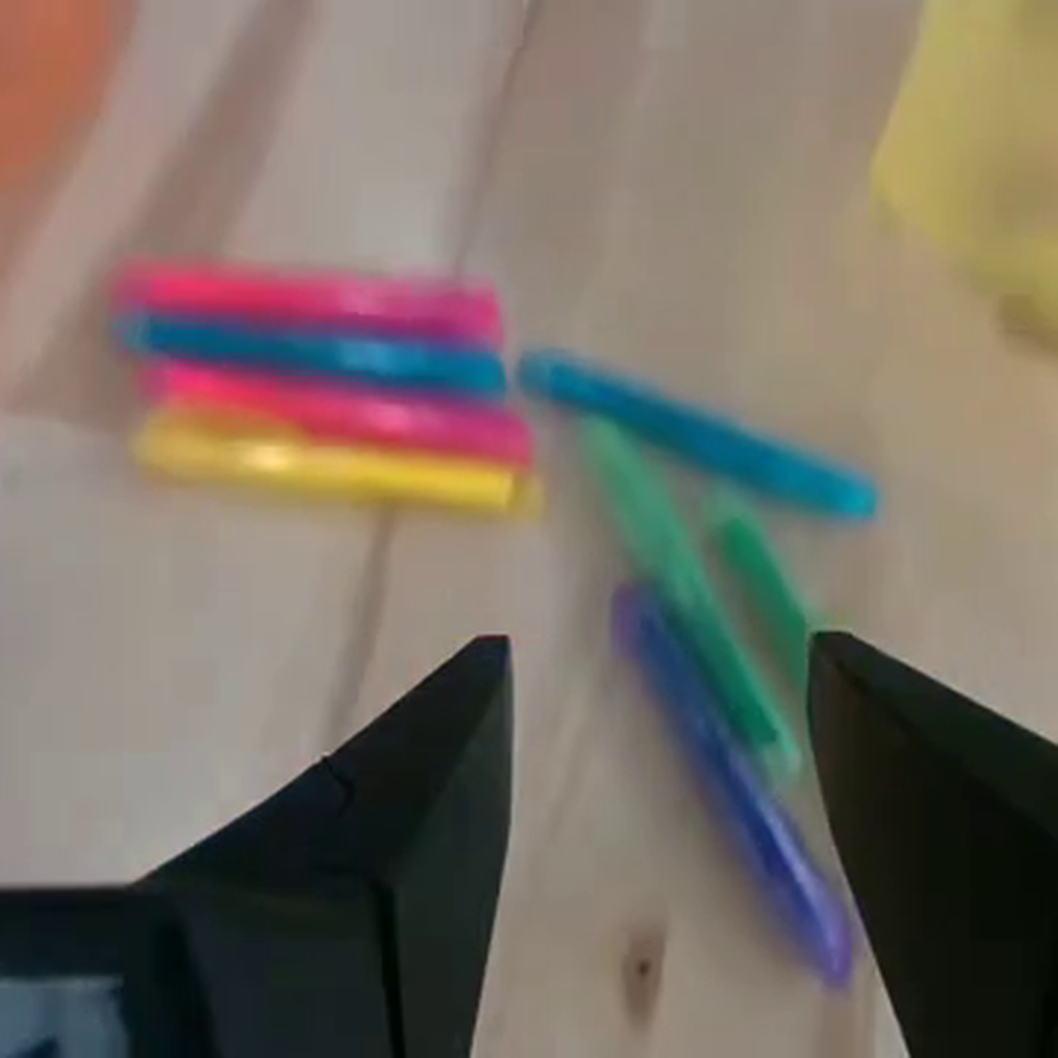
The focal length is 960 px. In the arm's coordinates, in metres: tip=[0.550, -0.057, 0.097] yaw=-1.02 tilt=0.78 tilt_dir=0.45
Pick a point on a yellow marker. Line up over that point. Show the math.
Yellow marker: at (192, 445)
Where the gripper would land: (590, 797)
Gap right in the picture: about -0.089 m
Gap up in the picture: about 0.070 m
Picture right, in the arm's axes = (cos(yaw), sin(yaw)) = (cos(-1.02), sin(-1.02)) = (0.523, -0.852)
Picture up, in the arm's axes = (-sin(yaw), cos(yaw)) = (0.852, 0.523)
Move = gap right * picture right + gap up * picture up = -0.089 * (0.523, -0.852) + 0.070 * (0.852, 0.523) = (0.013, 0.112) m
Goal = tip + move = (0.550, -0.057) + (0.013, 0.112) = (0.563, 0.055) m
Distance to move = sqrt(0.013^2 + 0.112^2) = 0.113 m
Lined up already (within 0.02 m)? 0.113 >= 0.02, so no
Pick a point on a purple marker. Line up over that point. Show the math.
Purple marker: at (792, 883)
Where the gripper would land: (590, 797)
Gap right in the picture: about 0.040 m
Gap up in the picture: about -0.017 m
Picture right, in the arm's axes = (cos(yaw), sin(yaw)) = (cos(-1.02), sin(-1.02)) = (0.523, -0.852)
Picture up, in the arm's axes = (-sin(yaw), cos(yaw)) = (0.852, 0.523)
Move = gap right * picture right + gap up * picture up = 0.040 * (0.523, -0.852) + (-0.017) * (0.852, 0.523) = (0.006, -0.043) m
Goal = tip + move = (0.550, -0.057) + (0.006, -0.043) = (0.556, -0.100) m
Distance to move = sqrt(0.006^2 + (-0.043)^2) = 0.043 m
Lined up already (within 0.02 m)? 0.043 >= 0.02, so no
